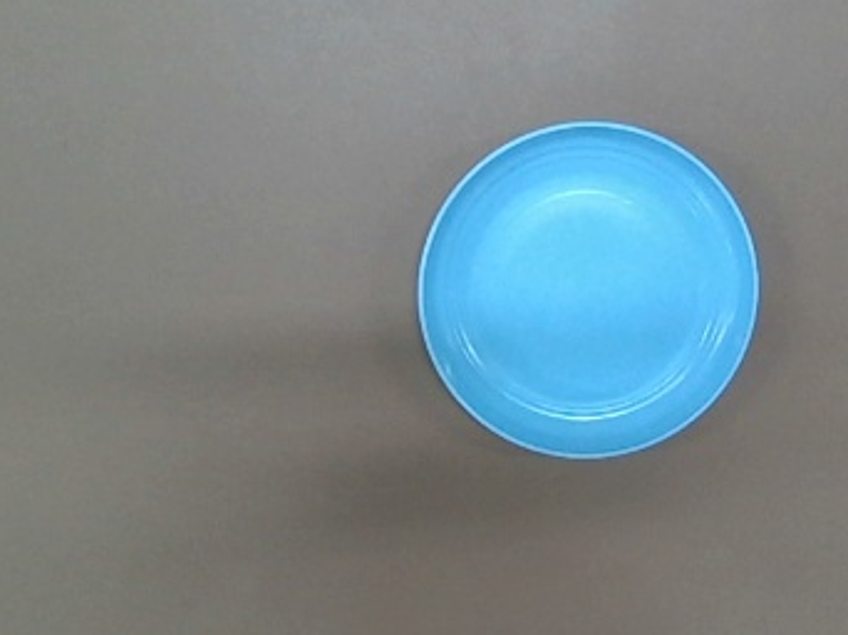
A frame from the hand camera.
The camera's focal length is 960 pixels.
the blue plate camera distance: 57.5 centimetres
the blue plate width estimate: 19.8 centimetres
